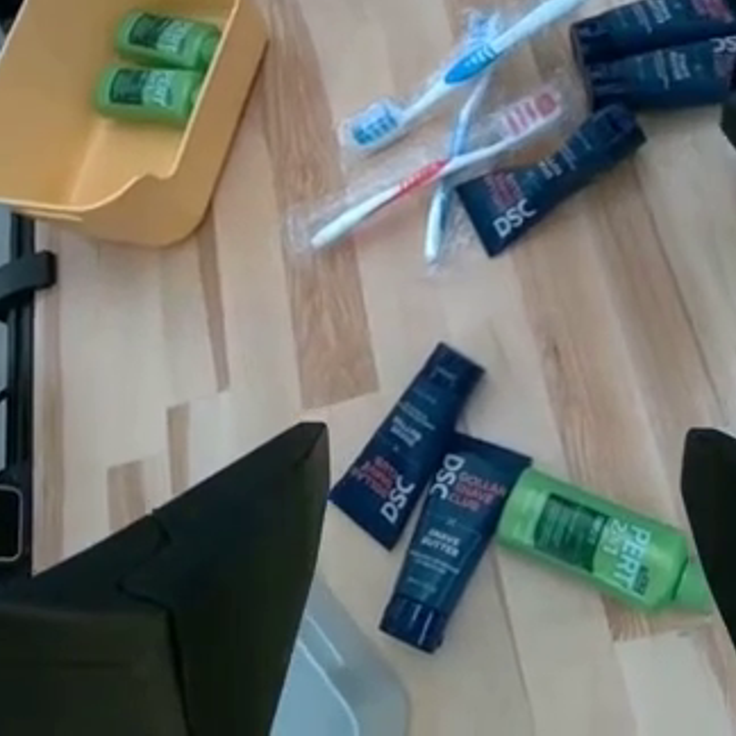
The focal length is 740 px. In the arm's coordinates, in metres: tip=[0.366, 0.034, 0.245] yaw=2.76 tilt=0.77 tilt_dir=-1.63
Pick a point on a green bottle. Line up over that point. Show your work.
Green bottle: at (614, 546)
Spot straight below the gripper: (623, 558)
Error right in the image ≈ -0.003 m
Error up in the image ≈ 0.005 m
Image right, in the arm's axes = (cos(yaw), sin(yaw)) = (cos(2.76), sin(2.76)) = (-0.928, 0.372)
Image up, in the arm's axes = (-sin(yaw), cos(yaw)) = (-0.372, -0.928)
Move = error right · image right + error up · image up = -0.003 · (-0.928, 0.372) + 0.005 · (-0.372, -0.928) = (0.001, -0.006) m
Target = tip + move = (0.366, 0.034) + (0.001, -0.006) = (0.367, 0.028) m
Length of the move = √(0.001² + (-0.006)²) = 0.006 m
Lined up before the move (within 0.02 m)? 0.006 < 0.02, so yes
